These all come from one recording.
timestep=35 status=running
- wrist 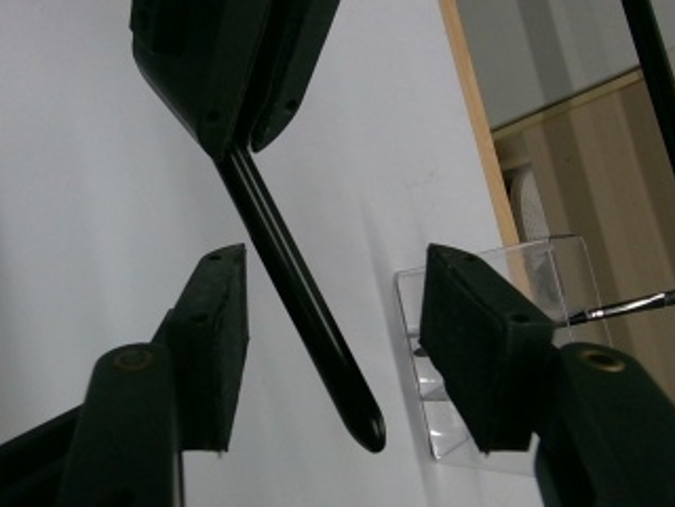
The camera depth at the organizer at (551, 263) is 24.6 centimetres.
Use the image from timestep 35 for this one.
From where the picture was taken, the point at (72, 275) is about 16.6 centimetres away.
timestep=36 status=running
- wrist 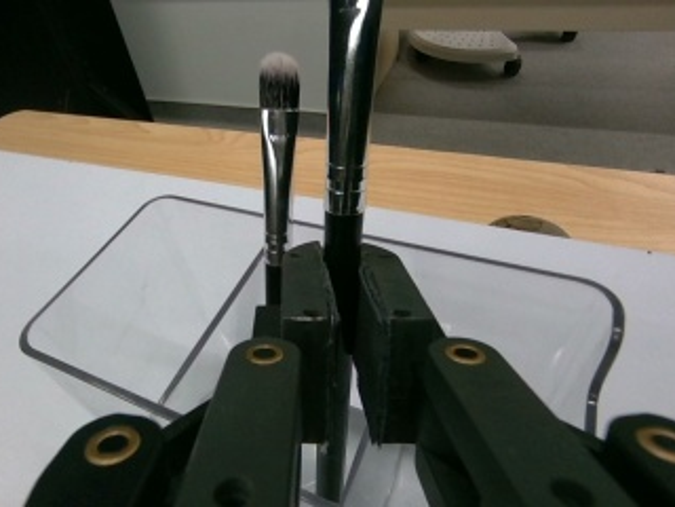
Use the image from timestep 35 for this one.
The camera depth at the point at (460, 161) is 42.6 centimetres.
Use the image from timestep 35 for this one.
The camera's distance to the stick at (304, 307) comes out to 8.8 centimetres.
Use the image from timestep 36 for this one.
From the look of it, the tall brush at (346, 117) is 8.3 centimetres from the camera.
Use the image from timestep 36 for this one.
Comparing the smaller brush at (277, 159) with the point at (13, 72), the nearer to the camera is the smaller brush at (277, 159).
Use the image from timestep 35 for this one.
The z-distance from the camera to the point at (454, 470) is 31.8 centimetres.
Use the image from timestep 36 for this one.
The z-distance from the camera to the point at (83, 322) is 11.9 centimetres.
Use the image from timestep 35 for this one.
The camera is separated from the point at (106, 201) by 18.2 centimetres.
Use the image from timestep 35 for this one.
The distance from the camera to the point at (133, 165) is 19.4 centimetres.
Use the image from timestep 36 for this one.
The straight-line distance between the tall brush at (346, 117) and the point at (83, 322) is 9.1 centimetres.
